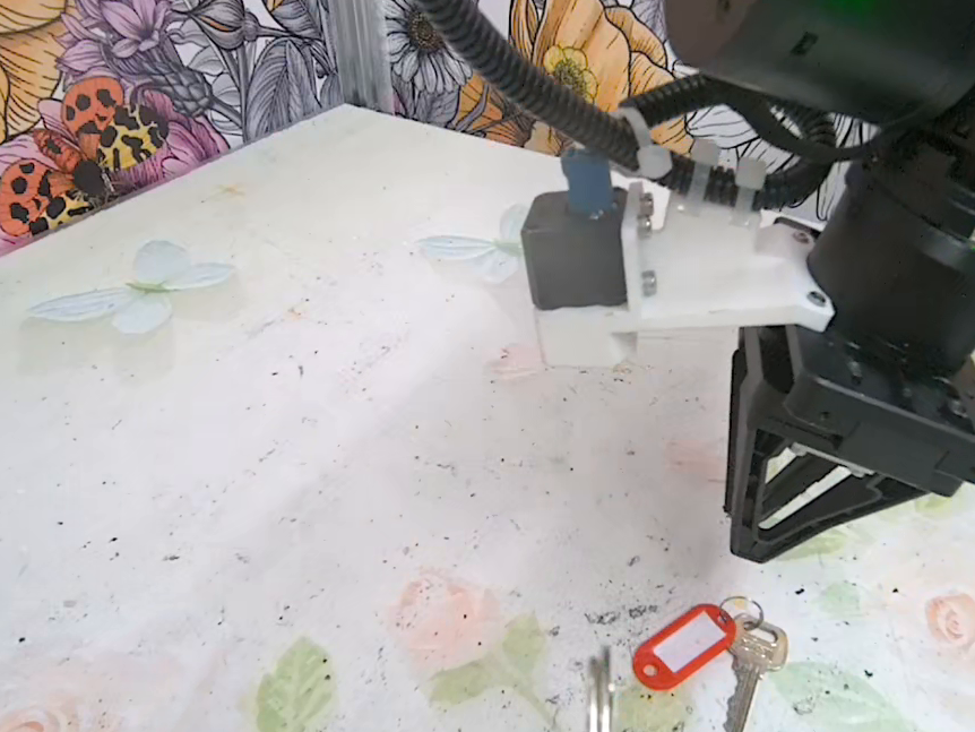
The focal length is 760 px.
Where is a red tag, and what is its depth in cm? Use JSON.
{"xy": [690, 643], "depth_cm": 31.9}
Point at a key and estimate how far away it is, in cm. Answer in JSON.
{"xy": [758, 647], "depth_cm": 31.2}
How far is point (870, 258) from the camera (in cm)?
21.4
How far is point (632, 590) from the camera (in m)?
0.340
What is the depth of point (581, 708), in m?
0.296
